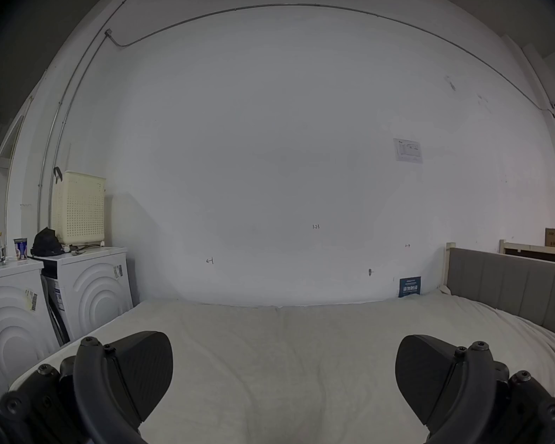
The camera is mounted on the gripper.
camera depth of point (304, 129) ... 1.16 meters.
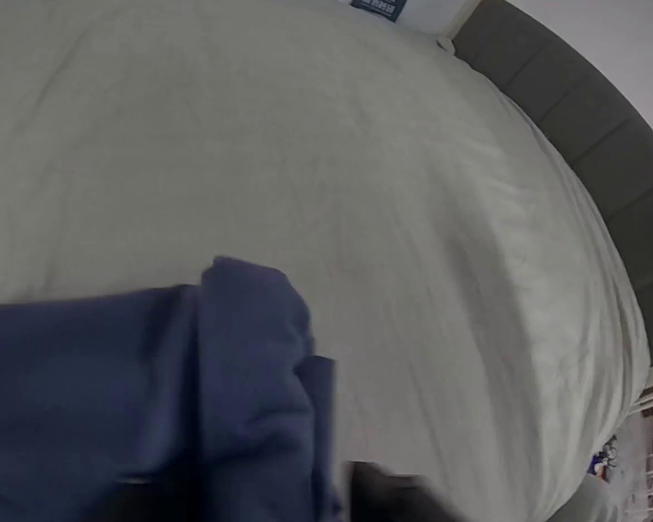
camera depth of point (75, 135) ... 0.17 meters.
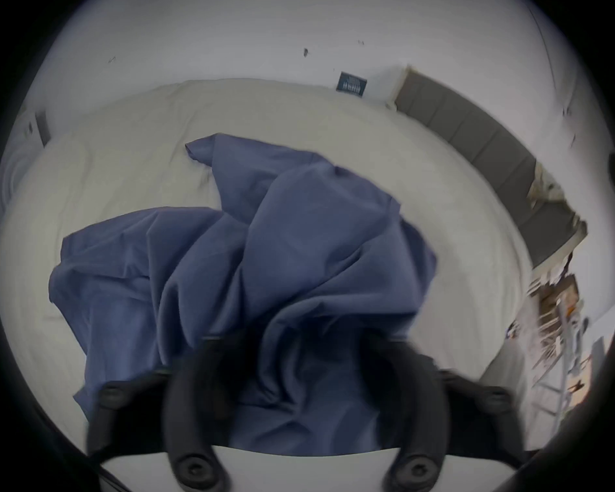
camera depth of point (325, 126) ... 0.33 meters.
